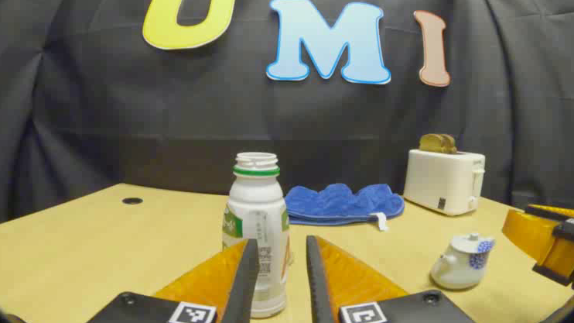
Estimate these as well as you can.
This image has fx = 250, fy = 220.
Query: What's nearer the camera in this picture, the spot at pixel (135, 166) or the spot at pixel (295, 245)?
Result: The spot at pixel (295, 245)
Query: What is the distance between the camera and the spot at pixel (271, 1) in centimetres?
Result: 61.2 cm
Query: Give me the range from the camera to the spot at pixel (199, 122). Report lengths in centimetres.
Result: 64.4 cm
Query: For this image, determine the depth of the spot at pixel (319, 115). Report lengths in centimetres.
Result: 66.4 cm
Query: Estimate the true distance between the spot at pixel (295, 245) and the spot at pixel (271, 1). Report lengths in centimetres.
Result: 75.5 cm
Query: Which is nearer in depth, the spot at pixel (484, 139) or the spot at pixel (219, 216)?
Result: The spot at pixel (219, 216)
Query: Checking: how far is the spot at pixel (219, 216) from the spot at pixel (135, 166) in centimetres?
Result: 34.3 cm
